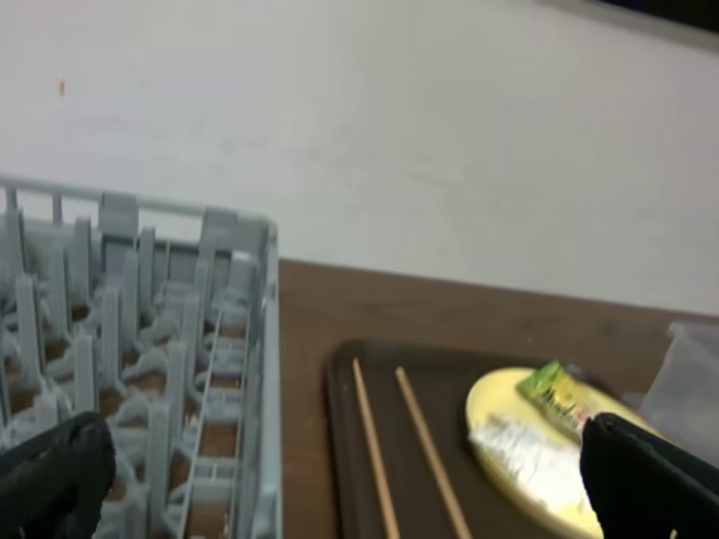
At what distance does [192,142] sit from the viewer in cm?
55.4

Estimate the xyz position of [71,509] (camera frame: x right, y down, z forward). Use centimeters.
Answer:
(-5.1, 4.3, 8.4)

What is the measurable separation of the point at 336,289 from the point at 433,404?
0.210 metres

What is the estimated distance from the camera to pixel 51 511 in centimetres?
8.0

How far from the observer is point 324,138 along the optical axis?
1.889ft

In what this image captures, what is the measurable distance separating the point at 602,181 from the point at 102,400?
636mm

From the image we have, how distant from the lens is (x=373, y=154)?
0.594m

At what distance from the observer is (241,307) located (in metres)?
0.481

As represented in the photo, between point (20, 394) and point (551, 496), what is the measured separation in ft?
1.252

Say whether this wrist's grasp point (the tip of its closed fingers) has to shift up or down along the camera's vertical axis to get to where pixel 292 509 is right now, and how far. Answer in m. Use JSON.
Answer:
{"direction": "down", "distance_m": 0.119}

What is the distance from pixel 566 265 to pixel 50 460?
0.722 metres

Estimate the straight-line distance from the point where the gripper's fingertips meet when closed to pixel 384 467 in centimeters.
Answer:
28.1

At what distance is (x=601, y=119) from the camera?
618 millimetres

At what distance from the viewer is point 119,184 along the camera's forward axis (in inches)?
22.07

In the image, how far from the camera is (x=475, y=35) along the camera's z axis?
55.3 cm

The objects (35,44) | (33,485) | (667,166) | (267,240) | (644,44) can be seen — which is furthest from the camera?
(667,166)

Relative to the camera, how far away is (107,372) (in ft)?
1.135

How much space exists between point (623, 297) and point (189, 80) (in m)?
0.678

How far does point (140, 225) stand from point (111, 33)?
0.210 metres

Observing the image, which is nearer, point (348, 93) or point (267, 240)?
point (267, 240)

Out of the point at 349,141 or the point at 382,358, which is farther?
the point at 349,141

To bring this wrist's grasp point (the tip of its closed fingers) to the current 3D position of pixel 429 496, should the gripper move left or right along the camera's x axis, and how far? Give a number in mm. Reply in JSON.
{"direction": "right", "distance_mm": 53}

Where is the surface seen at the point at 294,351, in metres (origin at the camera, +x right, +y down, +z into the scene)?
(-0.062, 0.077, 0.461)

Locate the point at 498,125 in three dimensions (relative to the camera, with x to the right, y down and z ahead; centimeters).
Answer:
(16.9, -17.7, 60.1)

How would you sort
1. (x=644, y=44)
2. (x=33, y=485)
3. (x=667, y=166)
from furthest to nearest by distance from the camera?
(x=667, y=166)
(x=644, y=44)
(x=33, y=485)

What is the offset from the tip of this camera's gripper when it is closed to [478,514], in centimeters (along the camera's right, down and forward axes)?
(8.6, 13.5, 24.0)

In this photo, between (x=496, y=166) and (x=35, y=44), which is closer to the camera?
(x=35, y=44)
